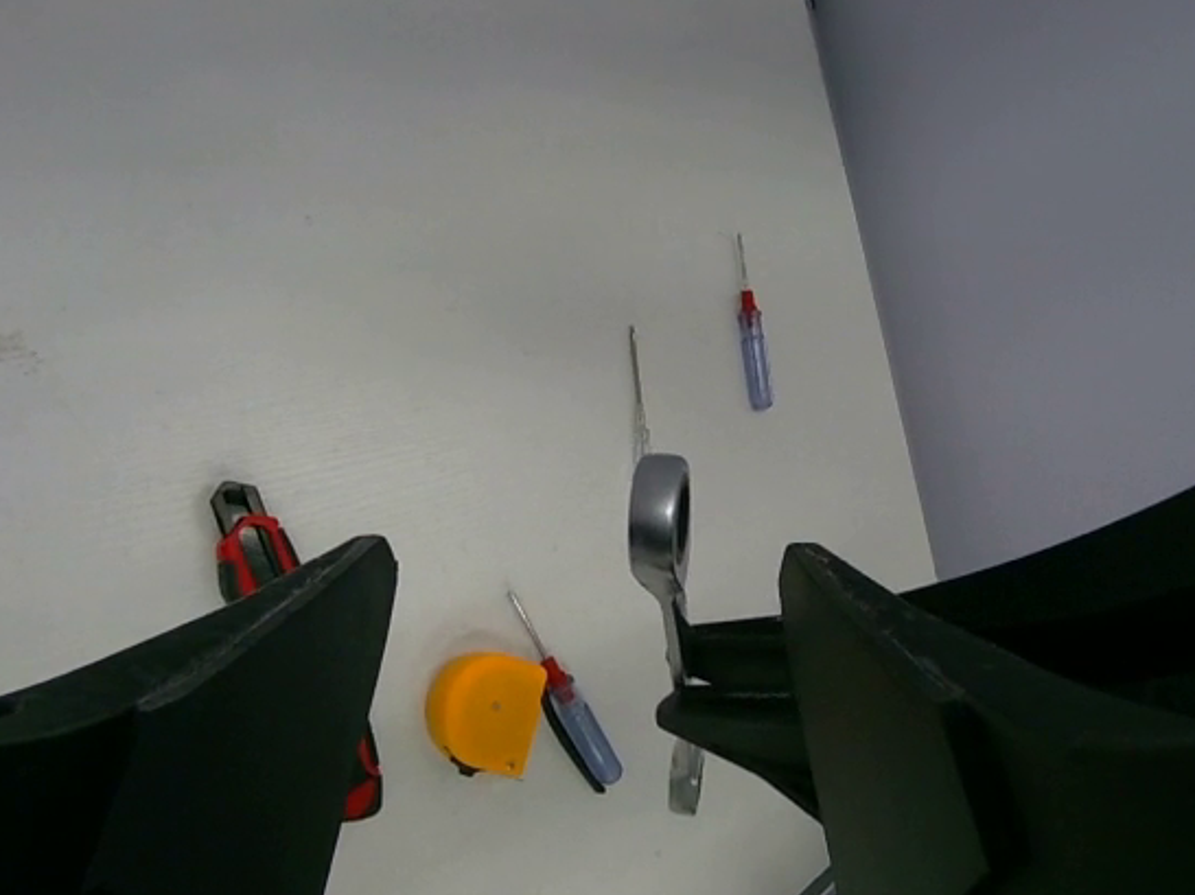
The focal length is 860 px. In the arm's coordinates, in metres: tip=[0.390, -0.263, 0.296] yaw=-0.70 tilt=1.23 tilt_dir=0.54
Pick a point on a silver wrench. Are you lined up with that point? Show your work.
Silver wrench: pixel (659, 502)
Spot straight below the gripper: (587, 556)
Gap right in the image ~ 0.004 m
Gap up in the image ~ 0.009 m
Image right, in the arm's axes = (cos(yaw), sin(yaw)) = (cos(-0.70), sin(-0.70)) = (0.765, -0.644)
Image up, in the arm's axes = (-sin(yaw), cos(yaw)) = (0.644, 0.765)
Move = gap right * image right + gap up * image up = 0.004 * (0.765, -0.644) + 0.009 * (0.644, 0.765) = (0.009, 0.004) m
Goal = tip + move = (0.390, -0.263) + (0.009, 0.004) = (0.399, -0.259) m
Length of the move = sqrt(0.009**2 + 0.004**2) = 0.010 m
Lined up (within 0.02 m)? 0.010 < 0.02, so yes
